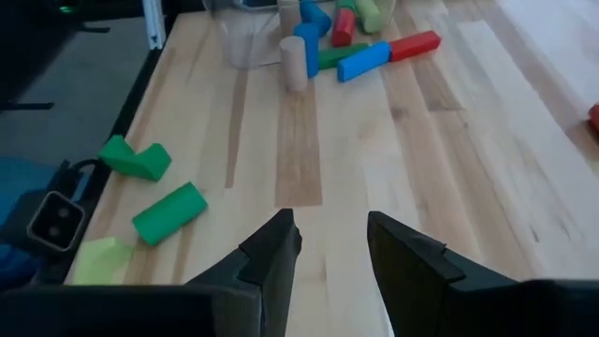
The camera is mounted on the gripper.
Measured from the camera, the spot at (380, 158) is 319 mm away.
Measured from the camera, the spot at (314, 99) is 379 mm away.
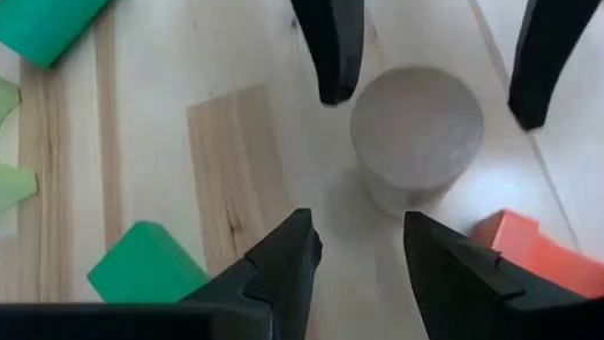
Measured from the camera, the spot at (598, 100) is 129 mm away.
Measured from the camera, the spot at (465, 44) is 146 mm away.
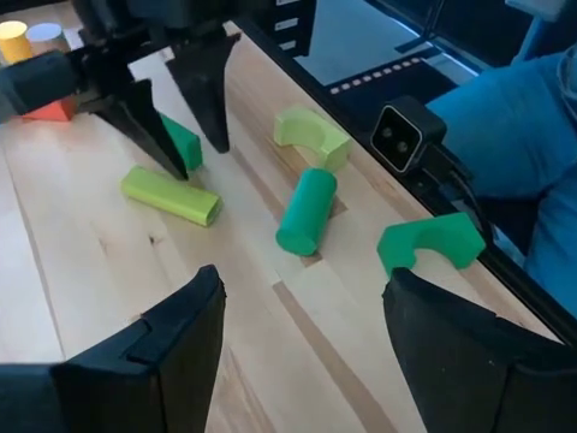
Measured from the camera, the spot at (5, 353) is 222 mm away.
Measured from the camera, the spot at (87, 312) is 242 mm away.
